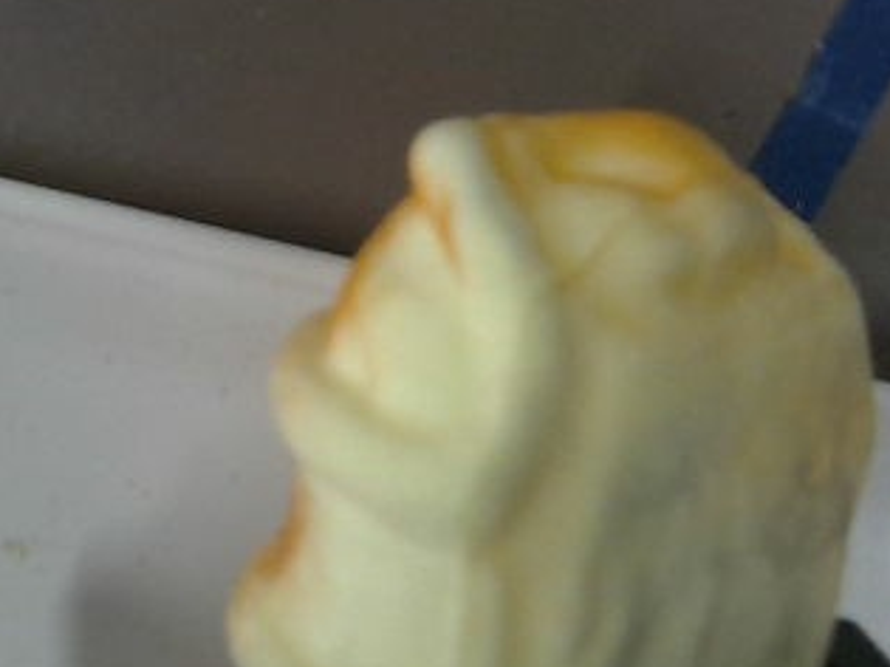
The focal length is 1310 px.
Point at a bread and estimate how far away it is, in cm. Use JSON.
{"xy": [535, 614], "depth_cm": 11.3}
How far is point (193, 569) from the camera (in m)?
0.154
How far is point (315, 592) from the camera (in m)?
0.120
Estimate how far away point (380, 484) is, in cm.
11.7
